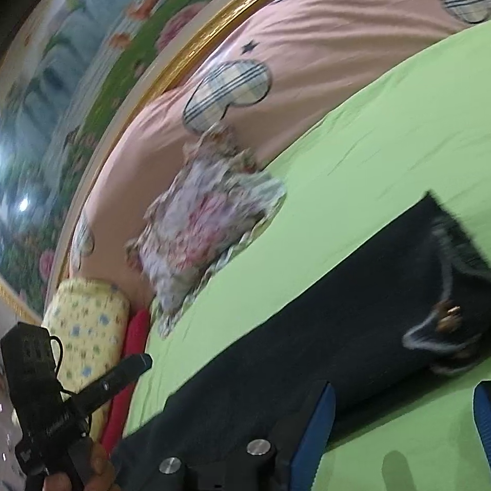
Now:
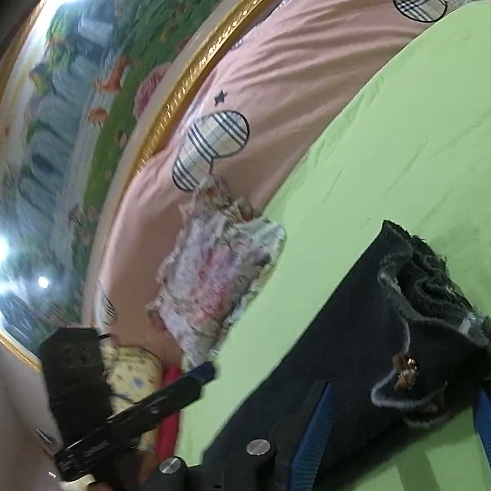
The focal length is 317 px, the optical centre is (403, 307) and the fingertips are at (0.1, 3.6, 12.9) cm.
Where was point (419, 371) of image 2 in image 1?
[463, 317]
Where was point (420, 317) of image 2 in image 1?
[470, 271]
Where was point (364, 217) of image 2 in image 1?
[381, 189]
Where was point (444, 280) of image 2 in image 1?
[478, 251]
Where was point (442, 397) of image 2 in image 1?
[474, 347]
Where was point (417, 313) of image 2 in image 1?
[467, 268]
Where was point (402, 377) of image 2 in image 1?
[445, 322]
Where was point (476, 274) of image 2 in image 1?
out of view
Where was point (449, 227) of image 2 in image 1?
[479, 209]
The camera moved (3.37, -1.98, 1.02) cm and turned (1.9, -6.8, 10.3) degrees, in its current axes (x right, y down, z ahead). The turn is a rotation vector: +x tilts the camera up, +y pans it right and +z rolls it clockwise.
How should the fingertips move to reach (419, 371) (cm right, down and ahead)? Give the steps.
Match in image 1: (463, 317)
Lens distortion: small
Corrected for the turn = (463, 317) rotated by (-1.9, 6.8, -10.3) degrees = (505, 313)
Shift in x = 505 - 419 = 86 px
Pixels from centre = 505 - 403 = 102 px
Depth = (focal length * move right - pixels from centre * move ahead) / shift = (317 * 3.37 - 102 * 1.02) / 86 = (1068.29 - 104.04) / 86 = 964.25 / 86 = 11.2 cm
Right of the camera = (x - centre x) * depth / focal length = (419 - 403) * 11.2 / 317 = 0.6 cm
Down from the camera = (y - centre y) * depth / focal length = (371 - 307) * 11.2 / 317 = 2.3 cm
From the fingertips = (right, down, depth) - fingertips = (0.6, 2.3, 11.2) - (0.1, 3.6, 12.9) = (0.5, -1.3, -1.7) cm
Between the fingers? maybe
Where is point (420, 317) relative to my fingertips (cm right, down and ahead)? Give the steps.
Match in image 1: (470, 271)
Lens distortion: small
Corrected for the turn = (470, 271) rotated by (-1.9, 6.8, -10.3) degrees = (503, 265)
Shift in x = 503 - 420 = 83 px
Pixels from centre = 503 - 403 = 100 px
Depth = (focal length * move right - pixels from centre * move ahead) / shift = (317 * 3.37 - 100 * 1.02) / 83 = (1068.29 - 102) / 83 = 966.29 / 83 = 11.6 cm
Right of the camera = (x - centre x) * depth / focal length = (420 - 403) * 11.6 / 317 = 0.6 cm
Down from the camera = (y - centre y) * depth / focal length = (317 - 307) * 11.6 / 317 = 0.4 cm
From the fingertips = (right, down, depth) - fingertips = (0.6, 0.4, 11.6) - (0.1, 3.6, 12.9) = (0.5, -3.2, -1.3) cm
Between the fingers? no
